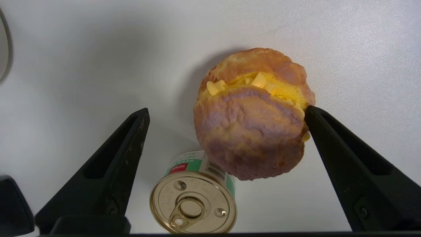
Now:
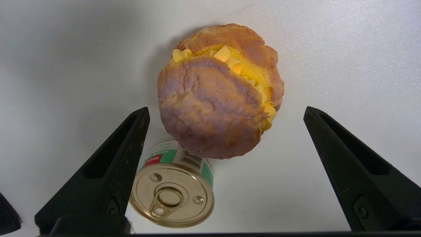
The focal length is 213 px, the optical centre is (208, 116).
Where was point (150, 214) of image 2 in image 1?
[169, 224]
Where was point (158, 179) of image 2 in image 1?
[182, 188]
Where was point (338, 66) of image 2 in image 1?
[367, 87]
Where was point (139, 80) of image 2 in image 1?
[171, 89]
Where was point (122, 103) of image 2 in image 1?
[152, 111]
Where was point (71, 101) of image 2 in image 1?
[104, 106]
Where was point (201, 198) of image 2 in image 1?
[223, 211]
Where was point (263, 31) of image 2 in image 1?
[295, 50]
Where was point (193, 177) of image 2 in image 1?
[217, 187]
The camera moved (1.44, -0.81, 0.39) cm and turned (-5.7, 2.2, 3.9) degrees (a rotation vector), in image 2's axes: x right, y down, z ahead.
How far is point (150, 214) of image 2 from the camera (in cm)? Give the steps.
In image 1: (169, 224)
Lens distortion: small
Corrected for the turn = (169, 224) rotated by (5.7, -2.2, -3.9) degrees = (169, 202)
Disparity in x = 169 - 150 = 19 px
Pixels from centre = 169 - 208 = -39 px
Depth = (focal length * move right - pixels from centre * move ahead) / disparity = (213 * 1.44 - (-39) * 0.39) / 19 = (306.72 - (-15.21)) / 19 = 321.93 / 19 = 16.9 cm
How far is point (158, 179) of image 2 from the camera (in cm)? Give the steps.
In image 1: (182, 188)
Lens distortion: small
Corrected for the turn = (182, 188) rotated by (5.7, -2.2, -3.9) degrees = (179, 167)
Disparity in x = 179 - 158 = 21 px
Pixels from centre = 179 - 208 = -29 px
Depth = (focal length * move right - pixels from centre * move ahead) / disparity = (213 * 1.44 - (-29) * 0.39) / 21 = (306.72 - (-11.31)) / 21 = 318.03 / 21 = 15.1 cm
